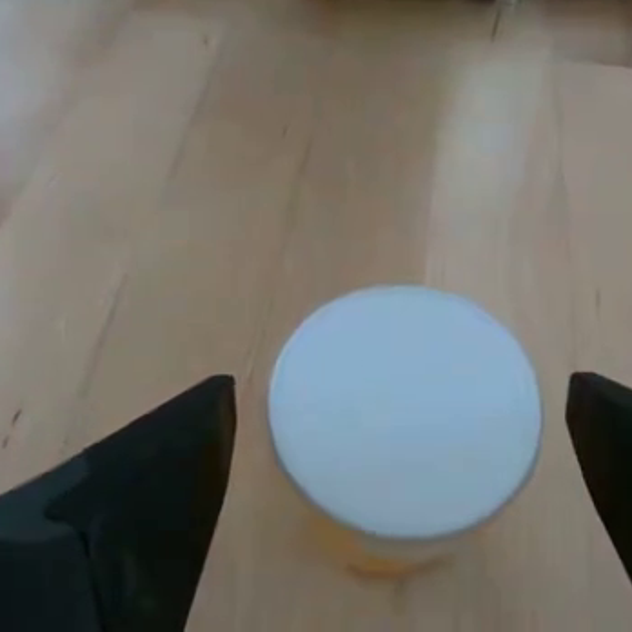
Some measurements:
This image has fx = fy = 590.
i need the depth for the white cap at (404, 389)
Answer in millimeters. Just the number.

98

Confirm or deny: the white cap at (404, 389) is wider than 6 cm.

No

